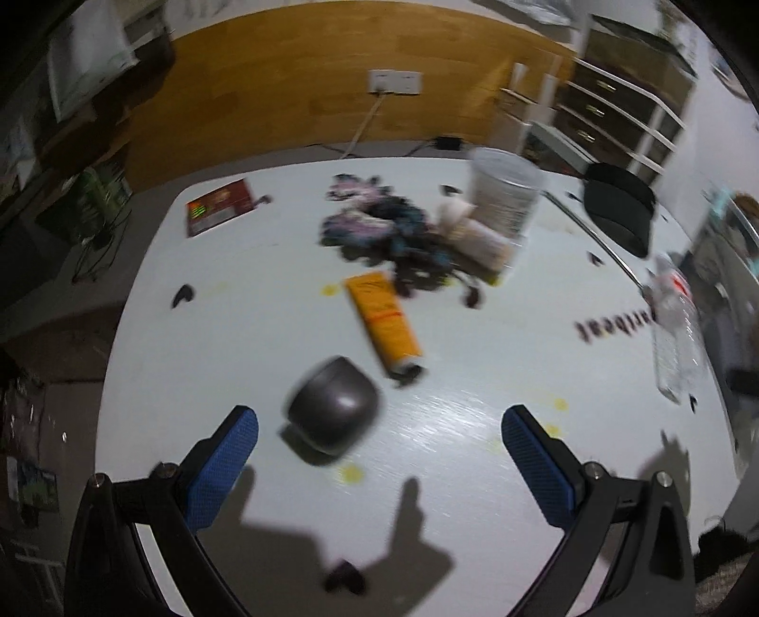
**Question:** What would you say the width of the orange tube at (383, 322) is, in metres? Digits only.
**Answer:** 0.033

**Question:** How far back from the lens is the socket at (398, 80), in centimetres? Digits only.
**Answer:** 69.6

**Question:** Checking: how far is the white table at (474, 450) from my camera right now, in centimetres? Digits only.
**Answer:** 18.8

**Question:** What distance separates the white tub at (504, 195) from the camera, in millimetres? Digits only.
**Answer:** 247

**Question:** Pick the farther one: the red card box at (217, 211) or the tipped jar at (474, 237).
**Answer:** red card box

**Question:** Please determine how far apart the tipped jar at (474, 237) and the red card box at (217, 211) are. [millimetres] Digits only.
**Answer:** 293

